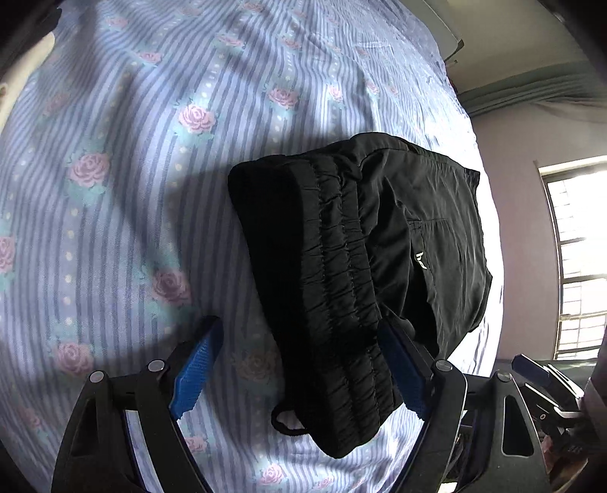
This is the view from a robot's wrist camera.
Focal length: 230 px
**How far from the camera would you say the waistband at <341, 303> is, in cm? Return JSON.**
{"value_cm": 9.8}

**What's the depth of point <445, 197> in this frame, in cm? Return JSON.**
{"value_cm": 23.7}

**Looking at this photo, what's the depth of point <153, 151>, in cm? Return JSON.**
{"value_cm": 8.5}

